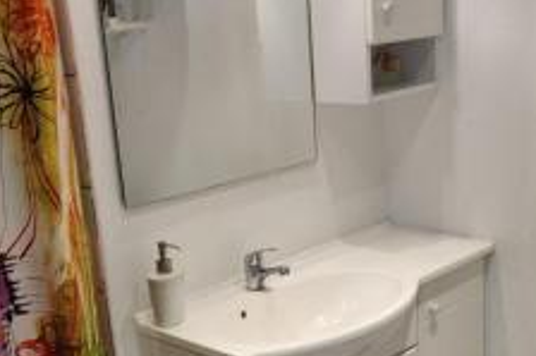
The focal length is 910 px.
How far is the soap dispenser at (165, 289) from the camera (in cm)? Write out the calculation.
Edge pixels: (163, 240), (167, 328)
Actual size ≈ 20.3 cm
Size in pixels = √((167 − 163)² + (328 − 240)²) = 88 px
Depth = focal length × actual size ÷ size in pixels = 910 × 20.3 ÷ 88 = 209.9 cm
